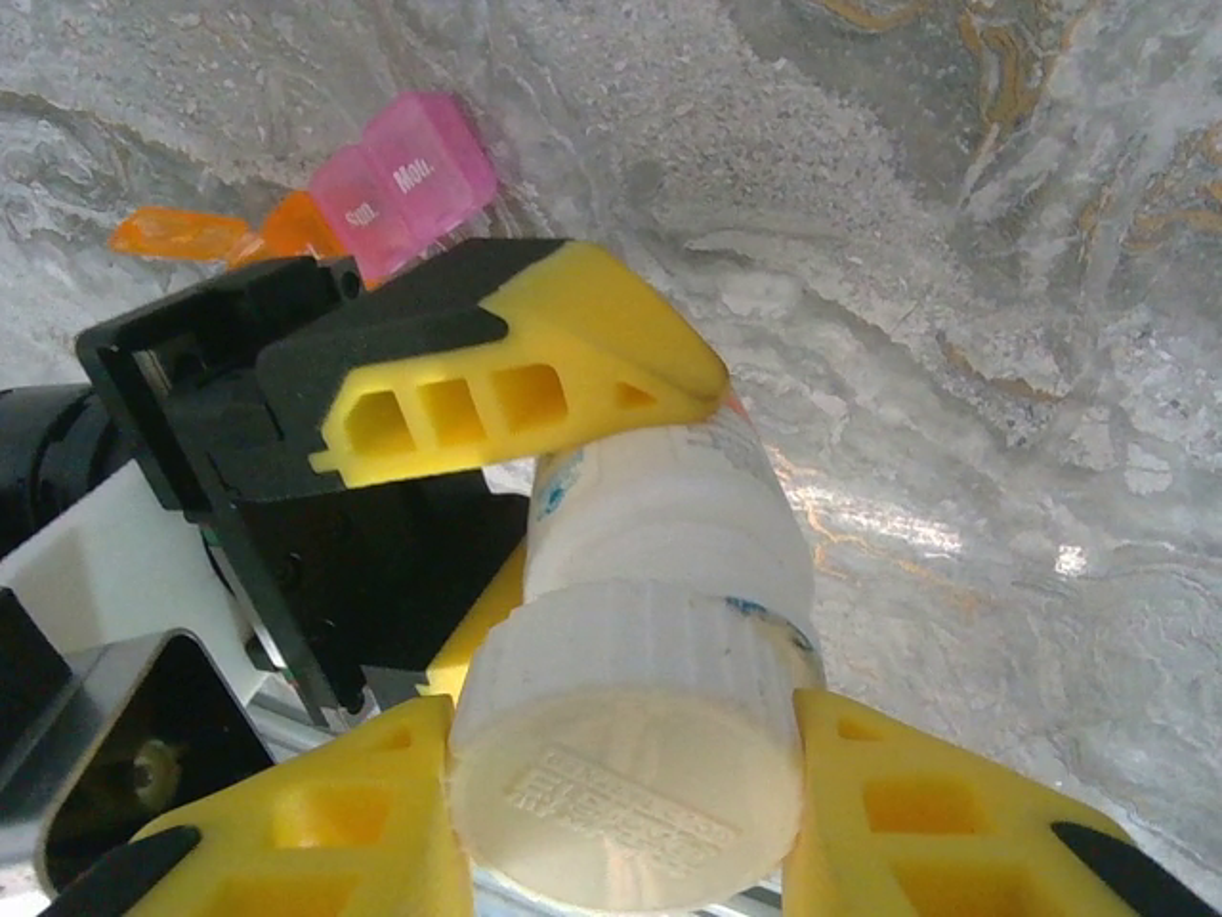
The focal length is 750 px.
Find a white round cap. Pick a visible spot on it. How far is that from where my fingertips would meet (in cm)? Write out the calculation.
Where the fingertips would meet: at (622, 741), depth ~ 9.3 cm
White round cap: at (625, 772), depth ~ 7.5 cm
Forward = object depth - fingertip depth = 7.5 - 9.3 = -1.8 cm
Right of the fingertips ~ 0.0 cm
Down from the fingertips ~ -0.4 cm
Straight-line distance = sqrt(forward**2 + right**2 + down**2) = sqrt((-1.8)**2 + 0.0**2 + (-0.4)**2) = 1.8 cm
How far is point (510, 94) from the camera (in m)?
0.235
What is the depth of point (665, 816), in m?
0.077
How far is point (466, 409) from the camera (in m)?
0.120
